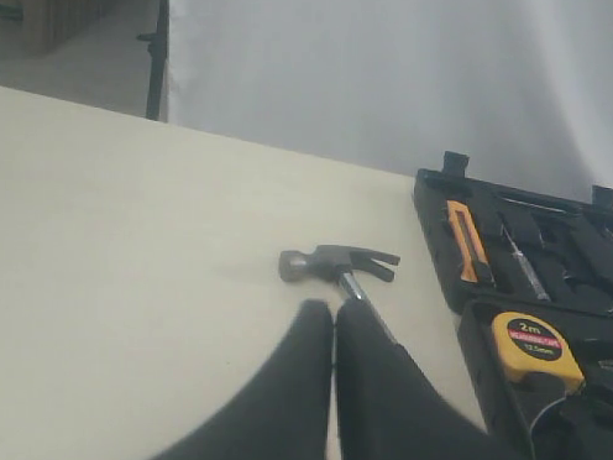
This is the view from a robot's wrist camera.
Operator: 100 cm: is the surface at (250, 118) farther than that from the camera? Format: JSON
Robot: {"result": false}
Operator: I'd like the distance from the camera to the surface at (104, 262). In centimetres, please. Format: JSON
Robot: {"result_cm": 41.7}
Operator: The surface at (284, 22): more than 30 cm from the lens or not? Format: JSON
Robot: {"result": true}
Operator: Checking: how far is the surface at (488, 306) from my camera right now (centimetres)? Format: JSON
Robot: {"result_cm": 41.4}
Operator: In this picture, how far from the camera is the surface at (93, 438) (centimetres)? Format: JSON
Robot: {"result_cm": 30.8}
